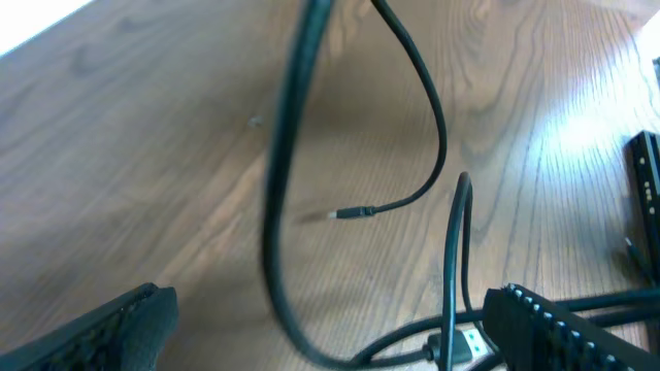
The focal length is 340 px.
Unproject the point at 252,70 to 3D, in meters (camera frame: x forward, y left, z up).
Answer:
(0.415, 0.100, 0.143)

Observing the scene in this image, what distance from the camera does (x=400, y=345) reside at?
262mm

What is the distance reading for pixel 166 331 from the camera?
0.093 meters

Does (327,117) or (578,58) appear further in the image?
(578,58)

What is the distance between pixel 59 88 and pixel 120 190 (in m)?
0.164

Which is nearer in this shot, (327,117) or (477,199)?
(477,199)

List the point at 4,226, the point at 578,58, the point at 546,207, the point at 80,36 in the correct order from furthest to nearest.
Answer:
the point at 578,58 → the point at 80,36 → the point at 546,207 → the point at 4,226

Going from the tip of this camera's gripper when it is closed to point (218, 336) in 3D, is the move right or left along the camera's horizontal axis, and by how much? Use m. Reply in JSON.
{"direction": "left", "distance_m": 0.085}

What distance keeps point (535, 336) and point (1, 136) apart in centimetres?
45.3

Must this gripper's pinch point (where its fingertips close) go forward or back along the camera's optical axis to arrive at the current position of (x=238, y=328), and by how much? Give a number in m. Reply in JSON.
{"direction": "forward", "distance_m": 0.161}

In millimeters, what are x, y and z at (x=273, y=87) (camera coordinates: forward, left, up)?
(403, 71, 119)

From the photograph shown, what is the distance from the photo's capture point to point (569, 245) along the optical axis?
329 millimetres

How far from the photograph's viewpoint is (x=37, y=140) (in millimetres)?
327

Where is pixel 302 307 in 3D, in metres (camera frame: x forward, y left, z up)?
(0.270, 0.024, -0.098)

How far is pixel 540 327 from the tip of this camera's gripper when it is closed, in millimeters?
52

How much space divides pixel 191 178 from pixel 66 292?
0.430ft

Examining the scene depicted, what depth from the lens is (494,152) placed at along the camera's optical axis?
1.267ft

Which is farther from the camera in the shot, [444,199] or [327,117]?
[327,117]

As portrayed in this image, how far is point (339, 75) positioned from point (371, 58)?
62mm

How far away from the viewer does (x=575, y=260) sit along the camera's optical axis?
32.1 cm

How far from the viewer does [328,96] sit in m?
0.406

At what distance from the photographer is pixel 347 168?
35.0 centimetres

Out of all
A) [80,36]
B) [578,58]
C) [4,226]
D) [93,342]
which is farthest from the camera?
[578,58]

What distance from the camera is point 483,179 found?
362 millimetres

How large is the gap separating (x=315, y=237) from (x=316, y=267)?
0.028 m

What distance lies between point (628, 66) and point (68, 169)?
76.3 centimetres

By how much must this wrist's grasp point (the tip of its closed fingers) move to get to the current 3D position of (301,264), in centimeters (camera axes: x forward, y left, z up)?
(19.4, 2.6, -3.4)
